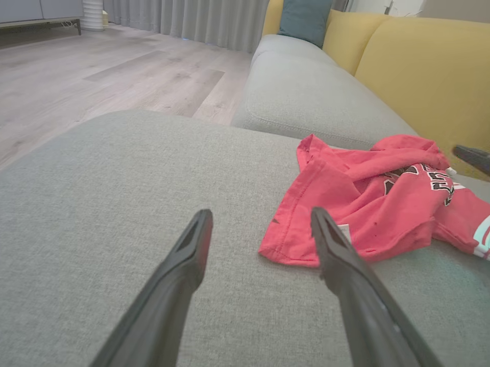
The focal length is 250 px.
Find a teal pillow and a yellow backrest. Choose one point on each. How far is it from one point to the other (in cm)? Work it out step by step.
Teal pillow: at (303, 21), depth ~ 230.5 cm
Yellow backrest: at (469, 76), depth ~ 65.5 cm
Gap across the image ~ 132.1 cm
Depth gap = 230.5 - 65.5 = 165.0 cm
Total distance = sqrt(gap across the image**2 + depth gap**2) = sqrt(132.1**2 + 165.0**2) = 211.4 cm
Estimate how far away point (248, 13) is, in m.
3.08
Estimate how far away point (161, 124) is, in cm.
40.0
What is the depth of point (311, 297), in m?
0.20
